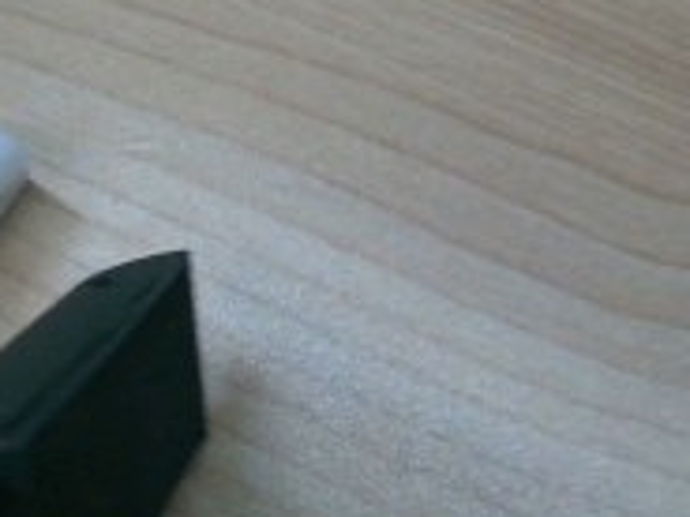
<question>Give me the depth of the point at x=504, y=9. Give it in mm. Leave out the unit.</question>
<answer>132</answer>
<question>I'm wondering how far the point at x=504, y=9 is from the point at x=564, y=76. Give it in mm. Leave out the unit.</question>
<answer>17</answer>
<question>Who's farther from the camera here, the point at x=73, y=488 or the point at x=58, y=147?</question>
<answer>point at x=58, y=147</answer>
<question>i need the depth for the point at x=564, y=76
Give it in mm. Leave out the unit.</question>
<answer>124</answer>
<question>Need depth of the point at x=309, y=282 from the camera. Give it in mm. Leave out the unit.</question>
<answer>116</answer>
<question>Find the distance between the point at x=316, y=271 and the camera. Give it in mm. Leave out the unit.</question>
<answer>116</answer>
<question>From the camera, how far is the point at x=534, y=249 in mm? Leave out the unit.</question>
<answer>113</answer>
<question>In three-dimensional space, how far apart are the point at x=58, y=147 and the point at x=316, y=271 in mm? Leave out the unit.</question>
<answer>46</answer>
